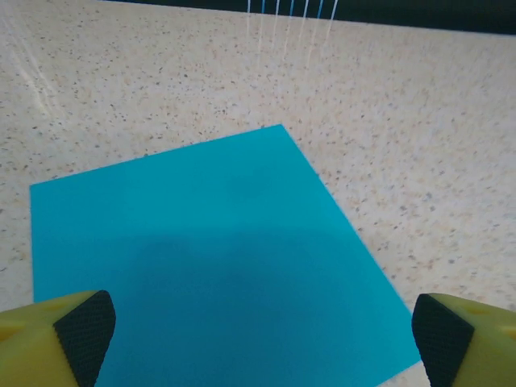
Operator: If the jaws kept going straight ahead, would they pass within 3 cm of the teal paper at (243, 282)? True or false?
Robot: False.
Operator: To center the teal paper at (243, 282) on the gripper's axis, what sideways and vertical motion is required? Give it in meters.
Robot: Left: 0.01 m, down: 0.05 m.
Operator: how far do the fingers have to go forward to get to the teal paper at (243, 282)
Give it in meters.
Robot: 0.07 m.
